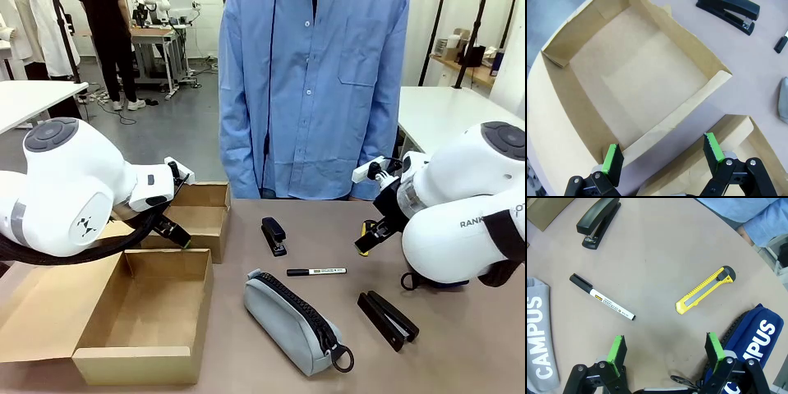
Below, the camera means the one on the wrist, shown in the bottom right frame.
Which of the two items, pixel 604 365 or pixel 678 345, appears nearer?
pixel 604 365

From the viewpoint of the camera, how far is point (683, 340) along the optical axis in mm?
251

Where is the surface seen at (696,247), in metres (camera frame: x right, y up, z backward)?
(0.079, 0.104, -0.277)

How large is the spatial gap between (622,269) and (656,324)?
0.375ft

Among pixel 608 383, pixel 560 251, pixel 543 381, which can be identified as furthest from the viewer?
pixel 560 251

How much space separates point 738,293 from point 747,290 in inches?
1.20

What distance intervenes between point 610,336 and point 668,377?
12.8cm

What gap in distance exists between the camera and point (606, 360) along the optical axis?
0.330 ft

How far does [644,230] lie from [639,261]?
68 millimetres

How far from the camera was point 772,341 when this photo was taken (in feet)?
0.716

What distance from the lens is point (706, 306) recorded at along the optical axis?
0.264 meters

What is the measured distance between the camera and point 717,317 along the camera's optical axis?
0.868ft

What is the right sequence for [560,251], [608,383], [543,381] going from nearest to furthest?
1. [608,383]
2. [543,381]
3. [560,251]

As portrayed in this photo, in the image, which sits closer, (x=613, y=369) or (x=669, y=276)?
(x=613, y=369)

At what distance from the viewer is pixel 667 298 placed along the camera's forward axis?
10.10 inches

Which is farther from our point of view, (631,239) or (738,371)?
(631,239)

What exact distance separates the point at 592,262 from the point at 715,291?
0.239m

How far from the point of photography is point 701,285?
26.7cm

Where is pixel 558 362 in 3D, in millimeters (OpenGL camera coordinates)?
(-191, -123, -217)

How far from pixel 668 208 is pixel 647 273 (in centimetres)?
15.9

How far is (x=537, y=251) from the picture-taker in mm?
235

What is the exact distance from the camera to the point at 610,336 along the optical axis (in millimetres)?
237

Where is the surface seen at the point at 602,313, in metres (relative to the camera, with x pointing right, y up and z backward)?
(-0.095, -0.026, -0.240)
